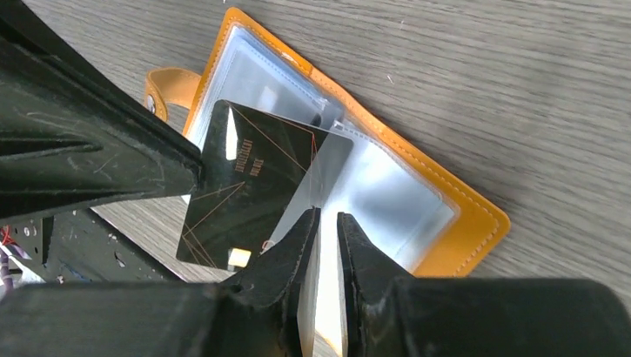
Camera distance of the dark card @ <245, 189>?
A) 60.7cm B) 15.0cm C) 30.1cm
Answer: B)
Who's closer to the camera, the surface at <571, 67> or the surface at <256, 277>?
A) the surface at <256, 277> B) the surface at <571, 67>
Answer: A)
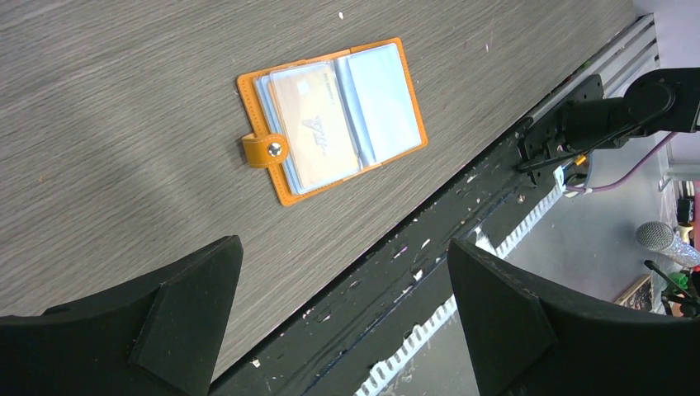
Camera distance of the pale card @ <313, 132>?
A) 28.3cm B) 8.1cm C) 12.2cm D) 18.6cm
Answer: A)
Who's closer to the camera, the surface at <480, 154> or the surface at <266, 31>?
A) the surface at <480, 154> B) the surface at <266, 31>
Answer: B)
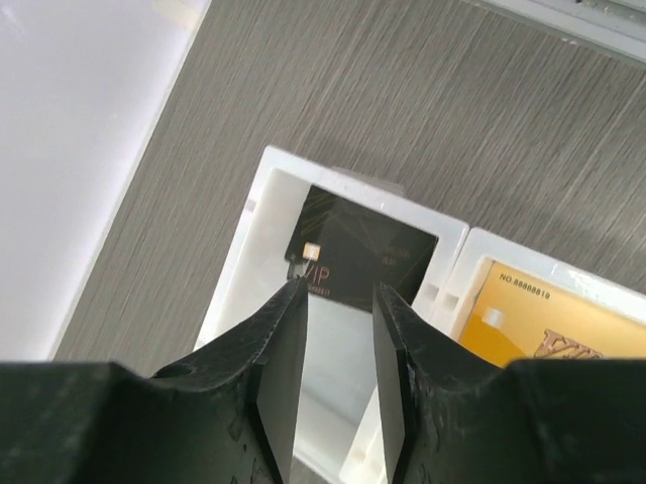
Camera distance of the black card @ <369, 253>?
A) 25.6cm B) 41.1cm C) 15.9cm
Answer: A)
Who's closer to the camera, the surface at <354, 461> or the surface at <220, 320>?
A) the surface at <354, 461> B) the surface at <220, 320>
Answer: A)
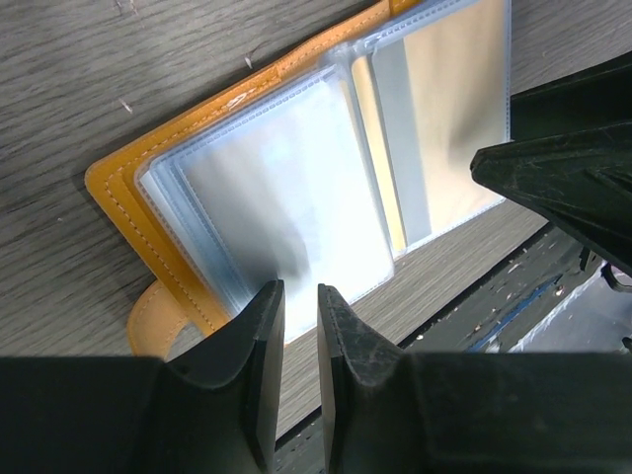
Camera distance of the card holder @ <117, 193>?
A) 10.8cm B) 60.8cm C) 19.2cm D) 34.2cm
Answer: A)
Who's closer to the camera, the surface at <606, 196> or the surface at <130, 233>?
A) the surface at <130, 233> B) the surface at <606, 196>
Answer: A)
